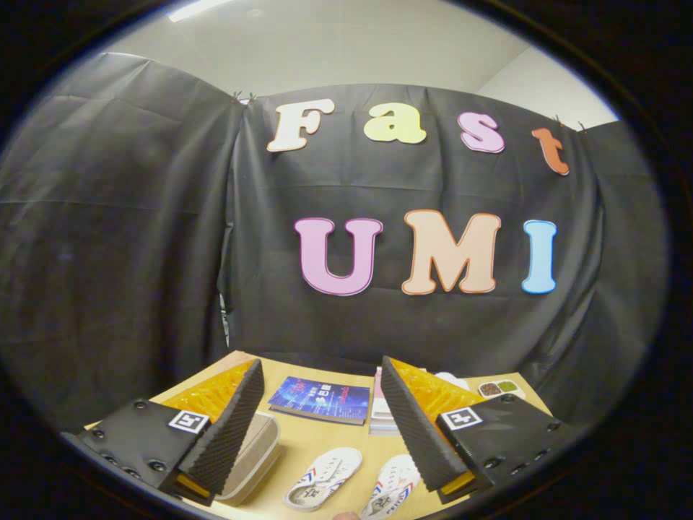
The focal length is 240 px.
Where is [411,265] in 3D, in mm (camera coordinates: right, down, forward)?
(228, 20, 813)

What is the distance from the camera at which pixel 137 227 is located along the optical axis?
1.739 ft

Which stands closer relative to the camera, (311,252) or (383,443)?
(383,443)

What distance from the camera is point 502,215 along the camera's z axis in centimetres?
74.6

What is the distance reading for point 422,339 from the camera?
31.50 inches

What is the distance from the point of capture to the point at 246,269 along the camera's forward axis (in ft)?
3.03

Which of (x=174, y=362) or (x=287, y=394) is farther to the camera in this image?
(x=174, y=362)

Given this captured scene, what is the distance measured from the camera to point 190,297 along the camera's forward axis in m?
0.75

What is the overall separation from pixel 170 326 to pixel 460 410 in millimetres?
904

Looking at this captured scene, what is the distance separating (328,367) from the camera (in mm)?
888

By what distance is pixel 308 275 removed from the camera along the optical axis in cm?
90.3

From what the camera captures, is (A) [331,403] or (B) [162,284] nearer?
(A) [331,403]

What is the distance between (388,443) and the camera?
38.5 cm

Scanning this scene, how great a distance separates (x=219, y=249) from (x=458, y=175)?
101.8cm

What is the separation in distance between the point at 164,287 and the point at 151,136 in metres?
0.64

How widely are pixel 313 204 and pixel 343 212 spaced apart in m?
0.13

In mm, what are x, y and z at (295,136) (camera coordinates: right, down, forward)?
(-214, -634, 909)

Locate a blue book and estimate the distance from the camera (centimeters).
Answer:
(320, 399), 53.6 centimeters
